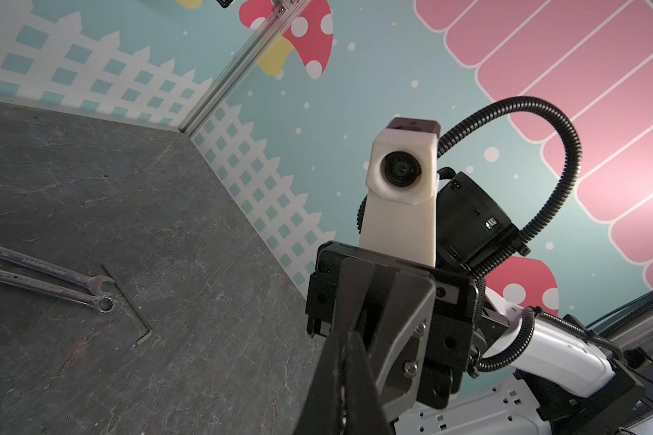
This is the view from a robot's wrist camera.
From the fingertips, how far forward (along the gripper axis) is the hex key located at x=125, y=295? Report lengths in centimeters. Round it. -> Approximately 22 cm.
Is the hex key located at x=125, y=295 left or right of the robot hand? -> Left.
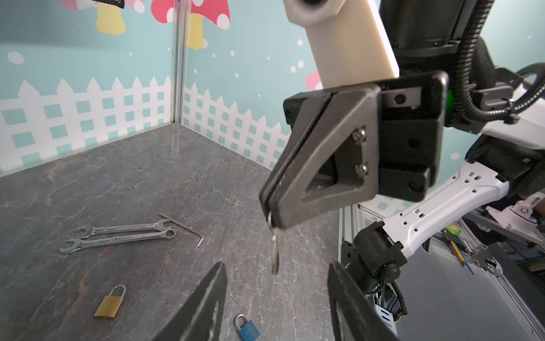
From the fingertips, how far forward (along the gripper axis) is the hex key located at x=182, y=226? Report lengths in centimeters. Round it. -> Approximately 26 cm.
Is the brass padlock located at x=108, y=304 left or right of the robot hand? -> Left.
